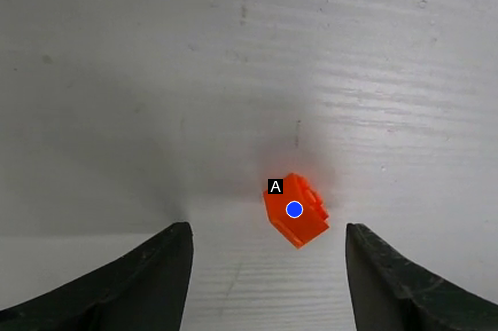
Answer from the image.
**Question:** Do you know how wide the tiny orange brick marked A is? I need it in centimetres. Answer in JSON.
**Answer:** {"value_cm": 1.8}

